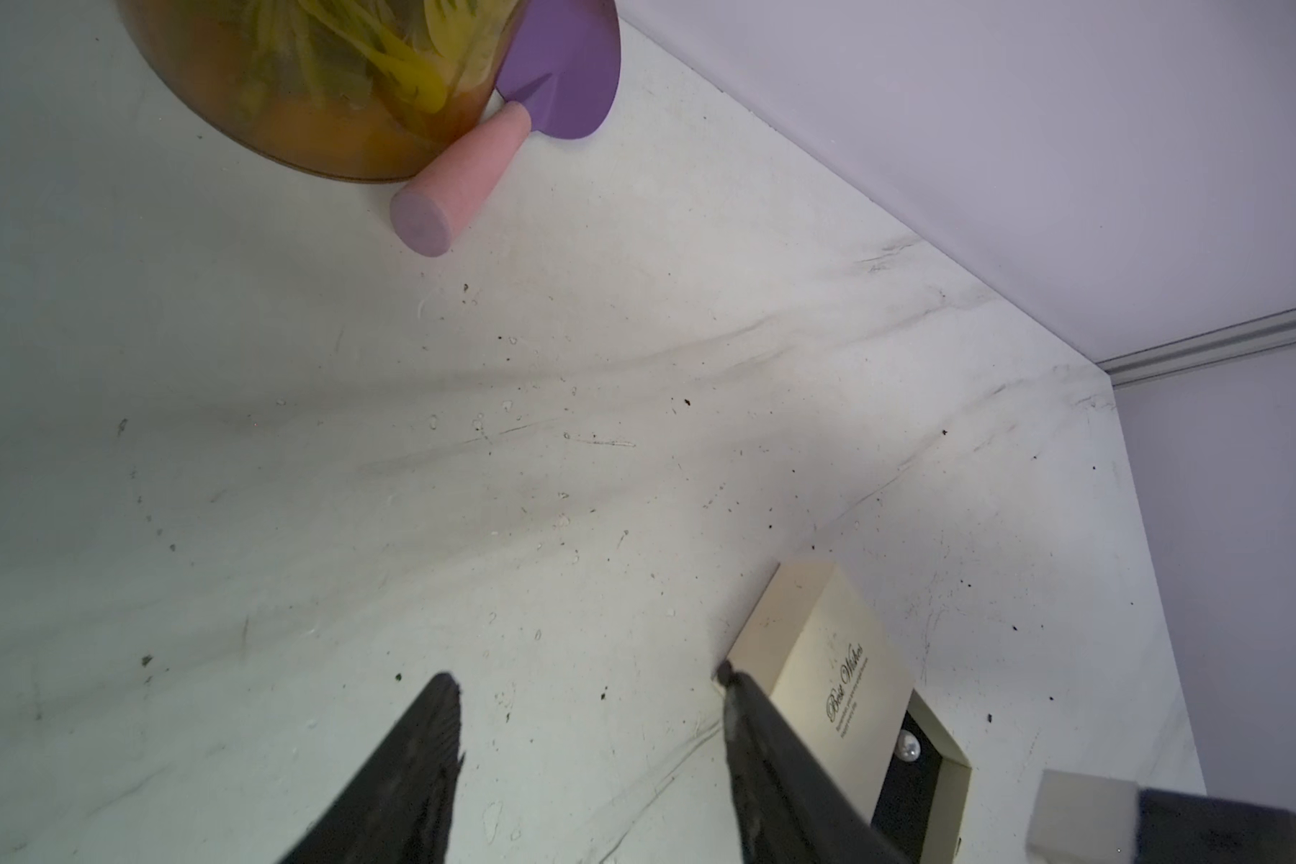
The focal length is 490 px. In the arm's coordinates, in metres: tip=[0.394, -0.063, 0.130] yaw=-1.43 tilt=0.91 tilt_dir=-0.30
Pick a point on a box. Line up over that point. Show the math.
Box: pixel (813, 649)
Spot straight below the gripper: (461, 654)
Gap right in the image ≈ 0.154 m
Gap up in the image ≈ -0.003 m
Image right, in the arm's axes = (cos(yaw), sin(yaw)) = (cos(-1.43), sin(-1.43)) = (0.140, -0.990)
Image up, in the arm's axes = (-sin(yaw), cos(yaw)) = (0.990, 0.140)
Move = gap right × image right + gap up × image up = 0.154 × (0.140, -0.990) + (-0.003) × (0.990, 0.140) = (0.019, -0.153) m
Target = tip + move = (0.394, -0.063) + (0.019, -0.153) = (0.413, -0.216) m
Length of the move = √(0.019² + (-0.153)²) = 0.154 m
Lined up already (within 0.02 m)? 0.154 ≥ 0.02, so no
